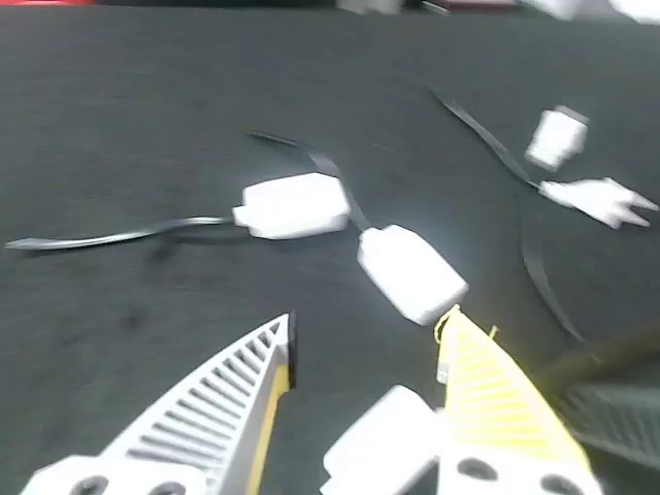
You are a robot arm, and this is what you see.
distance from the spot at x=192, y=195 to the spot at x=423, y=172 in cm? roughly 14.3 centimeters
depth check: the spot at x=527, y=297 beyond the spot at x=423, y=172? no
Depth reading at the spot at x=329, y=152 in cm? roughly 30.2 centimeters
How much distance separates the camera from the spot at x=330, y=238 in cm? roughly 27.0 centimeters
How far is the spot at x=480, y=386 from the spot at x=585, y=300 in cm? roughly 19.4 centimeters
